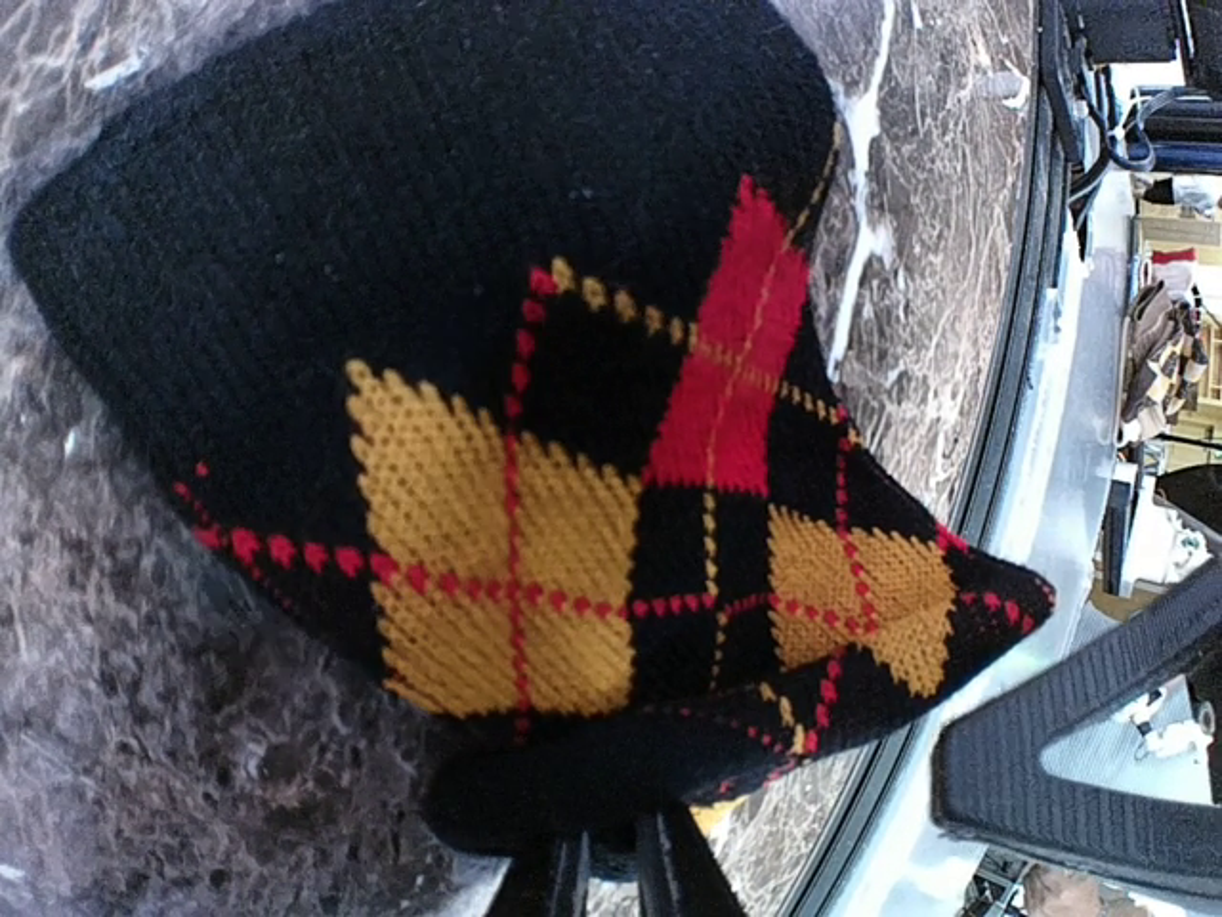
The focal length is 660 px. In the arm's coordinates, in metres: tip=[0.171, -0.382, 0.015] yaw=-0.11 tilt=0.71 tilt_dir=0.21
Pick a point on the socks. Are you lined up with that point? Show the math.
Socks: at (516, 384)
Spot straight below the gripper: (608, 803)
Offset right in the image ~ -0.016 m
Offset up in the image ~ 0.064 m
Image right, in the arm's axes = (cos(yaw), sin(yaw)) = (cos(-0.11), sin(-0.11)) = (0.994, -0.110)
Image up, in the arm's axes = (-sin(yaw), cos(yaw)) = (0.110, 0.994)
Move = offset right * image right + offset up * image up = -0.016 * (0.994, -0.110) + 0.064 * (0.110, 0.994) = (-0.009, 0.065) m
Goal = tip + move = (0.171, -0.382) + (-0.009, 0.065) = (0.162, -0.317) m
Length of the move = sqrt((-0.009)**2 + 0.065**2) = 0.066 m
Lined up (within 0.02 m)? 0.066 >= 0.02, so no
